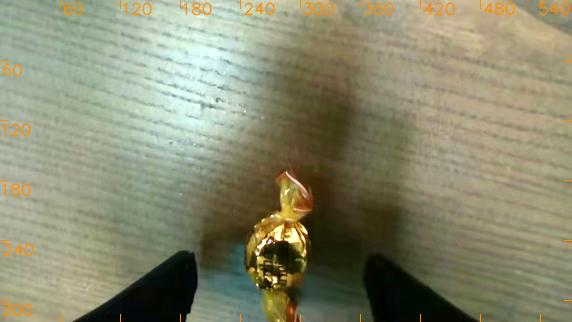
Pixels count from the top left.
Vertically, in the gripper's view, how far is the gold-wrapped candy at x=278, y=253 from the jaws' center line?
0.011 m up

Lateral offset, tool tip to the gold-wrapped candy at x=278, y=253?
0.002 m left

